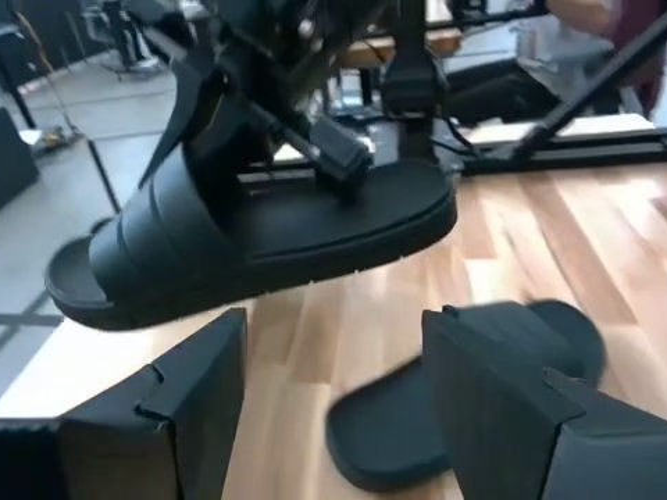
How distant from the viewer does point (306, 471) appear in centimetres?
33.7

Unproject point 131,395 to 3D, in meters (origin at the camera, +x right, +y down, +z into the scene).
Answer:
(-0.030, 0.021, 0.063)

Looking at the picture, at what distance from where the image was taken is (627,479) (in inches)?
1.92

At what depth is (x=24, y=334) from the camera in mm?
1905

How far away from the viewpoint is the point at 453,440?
0.289 feet

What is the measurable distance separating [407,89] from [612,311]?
1.183 feet

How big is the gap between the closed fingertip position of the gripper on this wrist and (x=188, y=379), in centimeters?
4.8

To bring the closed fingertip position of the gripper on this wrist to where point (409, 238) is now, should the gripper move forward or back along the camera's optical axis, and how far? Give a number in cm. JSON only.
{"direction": "forward", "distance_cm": 14.5}

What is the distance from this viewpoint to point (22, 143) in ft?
10.727

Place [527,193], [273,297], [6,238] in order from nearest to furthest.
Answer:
[273,297], [527,193], [6,238]

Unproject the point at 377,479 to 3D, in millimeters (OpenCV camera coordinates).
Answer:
(28, 152, 298)

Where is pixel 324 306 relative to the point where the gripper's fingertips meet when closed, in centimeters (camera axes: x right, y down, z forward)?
(-1.2, 4.0, 37.2)

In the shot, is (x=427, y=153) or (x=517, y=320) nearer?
(x=517, y=320)

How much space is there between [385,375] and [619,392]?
17.9 cm

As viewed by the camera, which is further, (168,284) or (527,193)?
(527,193)

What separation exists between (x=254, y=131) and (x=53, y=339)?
1.041ft

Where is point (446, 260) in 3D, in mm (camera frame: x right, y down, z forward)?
(128, 12, 524)

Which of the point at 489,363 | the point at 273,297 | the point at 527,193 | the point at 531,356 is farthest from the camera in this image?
the point at 527,193

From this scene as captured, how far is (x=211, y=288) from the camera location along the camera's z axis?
250mm

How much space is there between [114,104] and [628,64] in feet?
17.538

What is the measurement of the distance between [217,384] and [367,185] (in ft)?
0.762

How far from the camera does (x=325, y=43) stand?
260 millimetres

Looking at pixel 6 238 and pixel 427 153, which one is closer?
pixel 427 153

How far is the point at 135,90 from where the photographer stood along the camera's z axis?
16.964 feet

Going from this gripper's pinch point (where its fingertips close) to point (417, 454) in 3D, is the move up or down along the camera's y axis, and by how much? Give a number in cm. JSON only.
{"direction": "down", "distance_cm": 11.9}

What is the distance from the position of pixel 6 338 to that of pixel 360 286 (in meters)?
2.081

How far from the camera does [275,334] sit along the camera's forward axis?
1.494 feet
